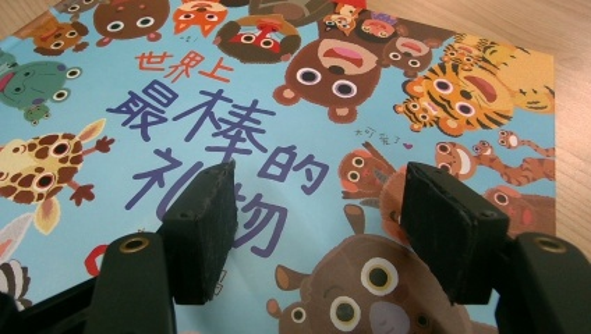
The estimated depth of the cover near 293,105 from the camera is 13.5 centimeters.
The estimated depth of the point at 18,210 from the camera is 10.9 centimeters.
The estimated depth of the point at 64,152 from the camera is 12.2 centimeters.
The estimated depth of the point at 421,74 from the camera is 14.5 centimeters.
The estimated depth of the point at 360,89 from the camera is 14.0 centimeters.
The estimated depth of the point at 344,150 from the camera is 12.2 centimeters.
